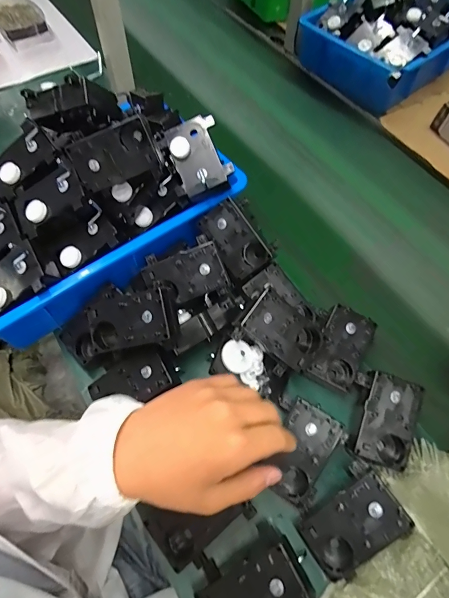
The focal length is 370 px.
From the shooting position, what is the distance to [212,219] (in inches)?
19.30

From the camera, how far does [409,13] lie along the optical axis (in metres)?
0.763

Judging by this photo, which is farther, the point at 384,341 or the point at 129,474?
the point at 384,341

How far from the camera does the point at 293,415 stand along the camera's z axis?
0.407 meters

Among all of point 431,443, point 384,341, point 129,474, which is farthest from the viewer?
point 384,341

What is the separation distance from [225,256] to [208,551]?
0.344 m

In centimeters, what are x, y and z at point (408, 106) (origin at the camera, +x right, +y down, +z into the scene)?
(40.9, -42.8, 81.3)

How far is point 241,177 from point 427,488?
46.2 cm

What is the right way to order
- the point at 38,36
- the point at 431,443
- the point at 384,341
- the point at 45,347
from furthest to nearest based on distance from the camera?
the point at 45,347 → the point at 38,36 → the point at 384,341 → the point at 431,443

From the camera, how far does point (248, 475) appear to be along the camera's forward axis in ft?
0.919

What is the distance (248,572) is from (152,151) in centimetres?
46.1

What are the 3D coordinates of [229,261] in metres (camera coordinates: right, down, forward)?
(0.007, -0.050, 0.486)

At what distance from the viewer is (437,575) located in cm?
36.2

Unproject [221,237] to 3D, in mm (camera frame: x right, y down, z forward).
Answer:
(-3, -83, 493)

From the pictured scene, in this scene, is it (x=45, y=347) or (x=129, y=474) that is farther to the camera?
(x=45, y=347)

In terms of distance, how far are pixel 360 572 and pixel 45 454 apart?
1.121 ft

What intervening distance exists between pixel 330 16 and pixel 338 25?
1.17 inches

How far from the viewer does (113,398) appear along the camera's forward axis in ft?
1.012

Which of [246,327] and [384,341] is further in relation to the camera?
[384,341]

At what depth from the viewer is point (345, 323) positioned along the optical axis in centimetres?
47.3

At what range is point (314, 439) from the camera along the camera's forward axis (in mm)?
404

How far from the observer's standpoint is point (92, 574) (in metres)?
0.428

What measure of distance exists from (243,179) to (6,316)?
14.37 inches
